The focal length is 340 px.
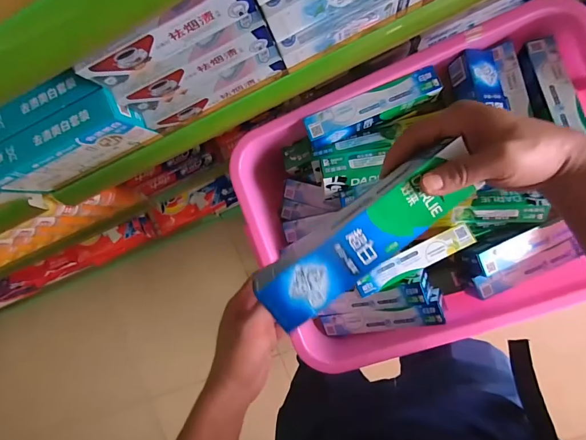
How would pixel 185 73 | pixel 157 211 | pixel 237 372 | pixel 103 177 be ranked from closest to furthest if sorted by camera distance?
pixel 237 372, pixel 185 73, pixel 103 177, pixel 157 211

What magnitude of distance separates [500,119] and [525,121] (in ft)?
0.052

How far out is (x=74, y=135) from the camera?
1.372 feet

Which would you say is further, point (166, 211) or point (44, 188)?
point (166, 211)

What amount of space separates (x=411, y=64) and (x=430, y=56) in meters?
0.027

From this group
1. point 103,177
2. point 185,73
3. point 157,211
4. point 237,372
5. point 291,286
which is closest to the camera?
point 291,286

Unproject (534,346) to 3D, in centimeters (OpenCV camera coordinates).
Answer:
(33.8, 17.7, 48.0)

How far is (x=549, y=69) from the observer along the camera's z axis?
19.00 inches

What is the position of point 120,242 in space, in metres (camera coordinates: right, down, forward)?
(-0.598, 0.078, 1.187)

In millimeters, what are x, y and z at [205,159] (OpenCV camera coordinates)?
(-189, -132, 746)

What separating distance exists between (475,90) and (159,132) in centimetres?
44.8

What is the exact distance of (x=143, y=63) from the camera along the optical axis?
388 mm

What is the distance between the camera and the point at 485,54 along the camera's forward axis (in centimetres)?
49.4

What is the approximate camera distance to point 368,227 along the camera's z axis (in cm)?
26.6

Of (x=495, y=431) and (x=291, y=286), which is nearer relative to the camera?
(x=291, y=286)

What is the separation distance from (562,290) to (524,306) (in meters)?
0.054

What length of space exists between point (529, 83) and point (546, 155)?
0.327m

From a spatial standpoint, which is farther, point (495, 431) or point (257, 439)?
point (257, 439)

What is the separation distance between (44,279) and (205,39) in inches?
48.34

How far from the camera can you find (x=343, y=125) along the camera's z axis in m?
0.506

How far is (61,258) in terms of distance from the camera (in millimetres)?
1169

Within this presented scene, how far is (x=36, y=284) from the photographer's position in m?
1.260

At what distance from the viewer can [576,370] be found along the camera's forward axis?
433 mm
